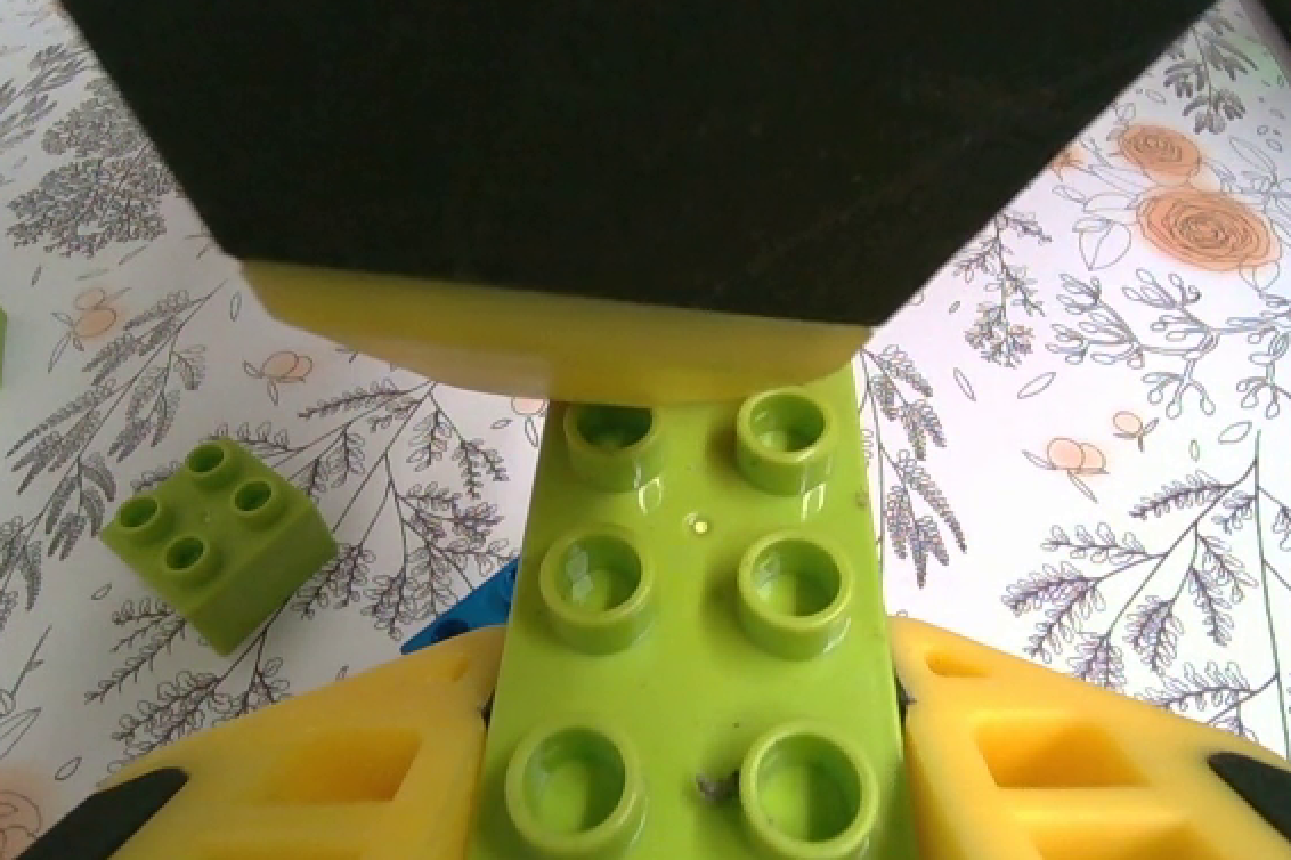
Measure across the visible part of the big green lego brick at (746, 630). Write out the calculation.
Physical size ≈ 3.1 cm
Edges: (509, 630), (886, 630)
Size in pixels = 886 - 509 = 377 px
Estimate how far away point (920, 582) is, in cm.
19.1
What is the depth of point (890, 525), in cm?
20.1
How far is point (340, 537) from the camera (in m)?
0.20
